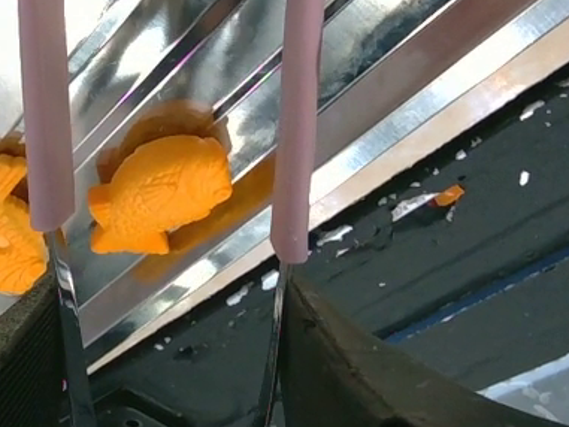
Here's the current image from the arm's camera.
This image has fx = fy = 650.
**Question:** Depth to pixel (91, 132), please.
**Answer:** 20.4 centimetres

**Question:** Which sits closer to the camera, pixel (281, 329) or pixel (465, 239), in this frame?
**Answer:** pixel (281, 329)

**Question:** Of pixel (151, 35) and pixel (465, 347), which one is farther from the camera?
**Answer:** pixel (465, 347)

